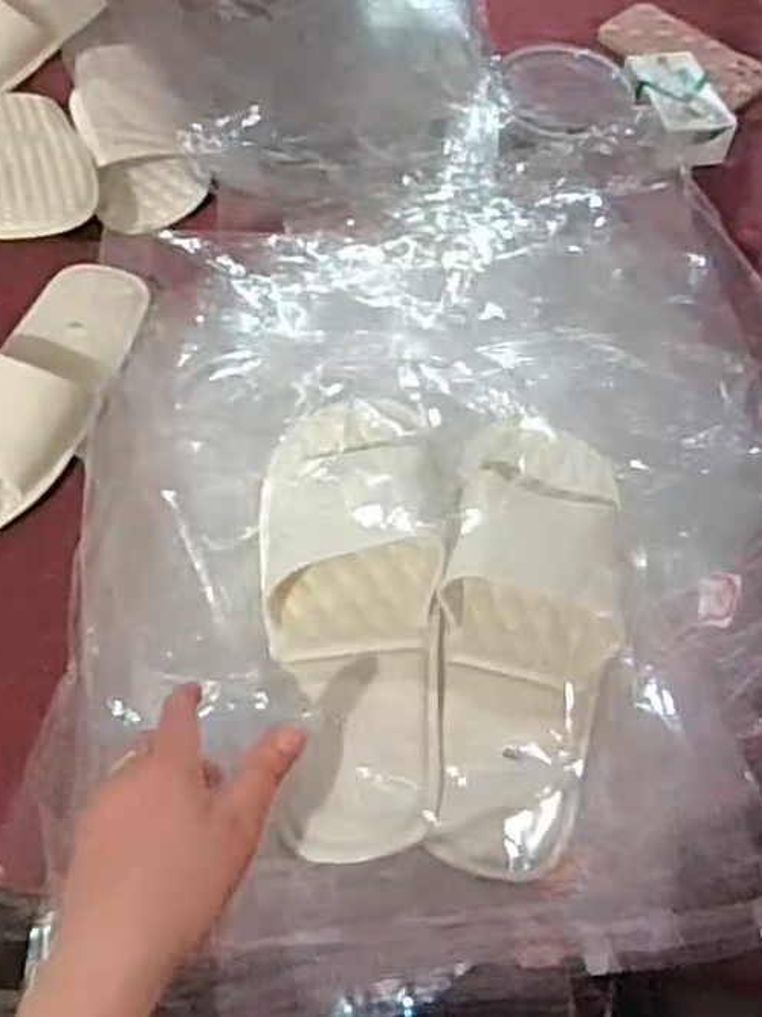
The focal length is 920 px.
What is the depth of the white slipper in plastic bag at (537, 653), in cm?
53.3
